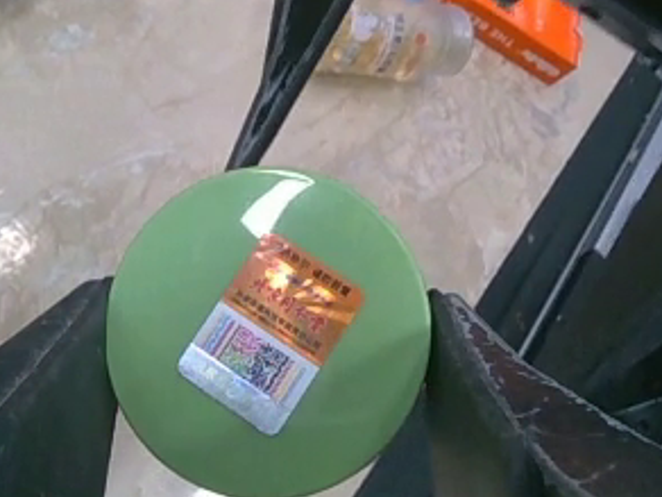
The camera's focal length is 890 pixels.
true distance the surface at <35, 23> to the surface at <139, 375>:
292 millimeters
the surface at <35, 23> observed depth:
380 millimeters
lens-to-surface at <406, 389> distance:
131 millimeters
the surface at <139, 375> depth:
133 millimeters
the surface at <610, 55> camera depth:
617 millimeters
estimated 3D distance, the surface at <94, 473> to the surface at <171, 216>:
38 millimeters
the surface at <94, 473> depth (from camera):
128 millimeters
